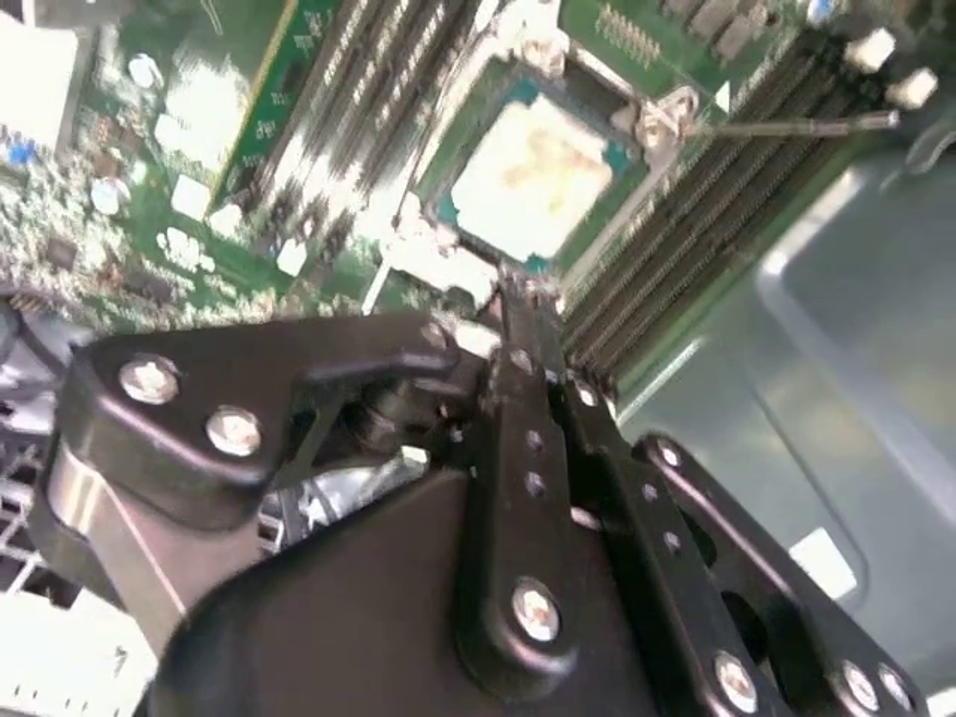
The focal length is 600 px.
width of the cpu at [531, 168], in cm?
4.3 cm
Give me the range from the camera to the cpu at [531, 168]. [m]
0.193 m
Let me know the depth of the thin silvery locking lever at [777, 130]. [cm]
19.4 cm
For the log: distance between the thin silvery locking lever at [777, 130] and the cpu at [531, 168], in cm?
8.3 cm
